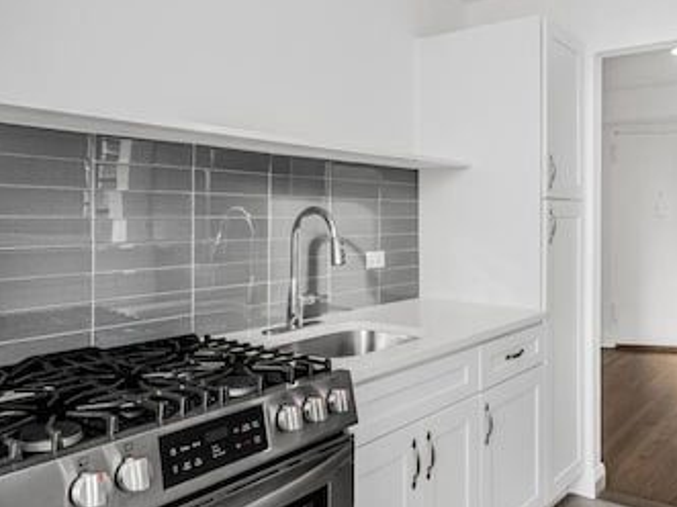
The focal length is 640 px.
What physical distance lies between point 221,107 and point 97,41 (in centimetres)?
42

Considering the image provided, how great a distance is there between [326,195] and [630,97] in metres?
3.89

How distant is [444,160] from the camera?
2500 millimetres

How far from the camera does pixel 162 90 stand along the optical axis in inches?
75.3

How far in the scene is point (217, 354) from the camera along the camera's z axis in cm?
164

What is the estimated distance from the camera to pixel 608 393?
14.4 feet

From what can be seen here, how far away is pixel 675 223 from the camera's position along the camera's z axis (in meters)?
5.65

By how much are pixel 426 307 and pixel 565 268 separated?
641 mm

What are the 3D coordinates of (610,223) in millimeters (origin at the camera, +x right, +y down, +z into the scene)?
(2615, -281, 5977)

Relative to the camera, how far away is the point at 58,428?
1.07 metres

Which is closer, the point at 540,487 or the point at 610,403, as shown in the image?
the point at 540,487

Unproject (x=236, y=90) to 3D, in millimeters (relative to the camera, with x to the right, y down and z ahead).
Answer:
(-322, -522, 2116)

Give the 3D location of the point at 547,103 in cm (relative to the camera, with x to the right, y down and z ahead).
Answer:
(83, -59, 250)

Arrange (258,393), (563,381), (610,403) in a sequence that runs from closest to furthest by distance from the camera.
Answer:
(258,393), (563,381), (610,403)

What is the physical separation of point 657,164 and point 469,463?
15.5 feet

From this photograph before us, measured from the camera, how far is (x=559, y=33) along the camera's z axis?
261cm

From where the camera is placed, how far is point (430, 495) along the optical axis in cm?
186

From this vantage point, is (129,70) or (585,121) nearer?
(129,70)

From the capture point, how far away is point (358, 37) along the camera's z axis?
259 centimetres

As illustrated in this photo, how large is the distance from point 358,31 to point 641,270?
171 inches

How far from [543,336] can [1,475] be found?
6.64ft

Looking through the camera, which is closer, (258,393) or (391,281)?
(258,393)

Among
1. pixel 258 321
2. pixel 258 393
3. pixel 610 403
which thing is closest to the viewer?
pixel 258 393
